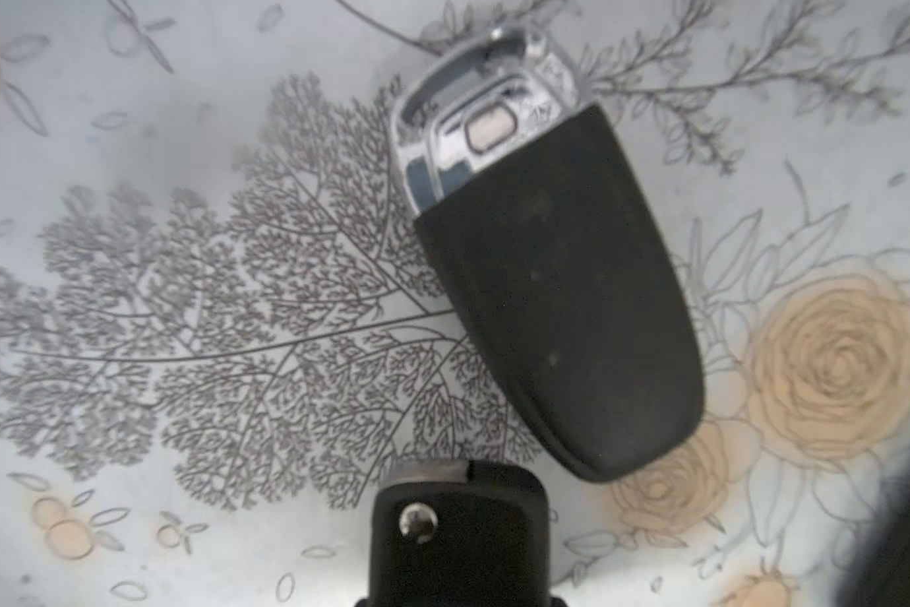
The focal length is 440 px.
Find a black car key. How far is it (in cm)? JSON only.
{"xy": [537, 230], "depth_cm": 7.8}
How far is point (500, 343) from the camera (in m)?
0.08
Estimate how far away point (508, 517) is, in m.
0.07
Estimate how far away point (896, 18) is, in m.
0.08
